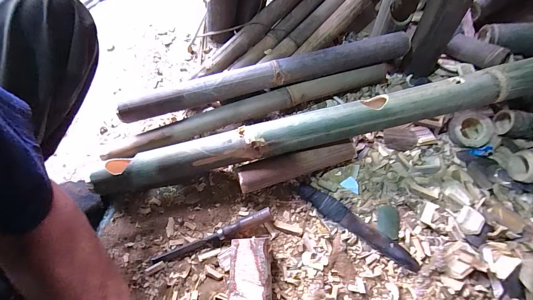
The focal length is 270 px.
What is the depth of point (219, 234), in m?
0.504
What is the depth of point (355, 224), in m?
0.502
